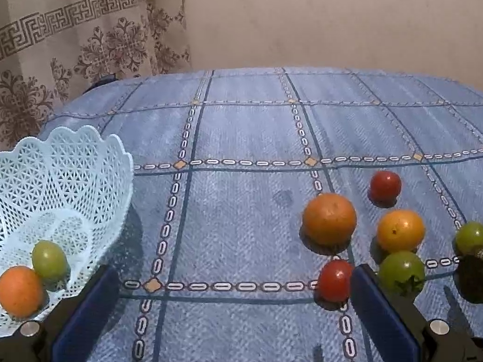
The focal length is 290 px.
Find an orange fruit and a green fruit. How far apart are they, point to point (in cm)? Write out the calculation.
Orange fruit: at (329, 217), depth ~ 18.8 cm
Green fruit: at (49, 260), depth ~ 17.0 cm
Difference across the image ~ 19.8 cm
Depth difference = 18.8 - 17.0 = 1.8 cm
Straight-line distance = sqrt(difference across the image**2 + depth difference**2) = sqrt(19.8**2 + 1.8**2) = 19.9 cm
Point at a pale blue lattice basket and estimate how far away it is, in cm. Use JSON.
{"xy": [62, 190], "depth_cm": 24.8}
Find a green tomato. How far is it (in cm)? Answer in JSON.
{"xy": [472, 236], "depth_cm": 16.4}
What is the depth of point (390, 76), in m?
0.449
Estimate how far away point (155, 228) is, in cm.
22.3
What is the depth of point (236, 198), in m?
0.243
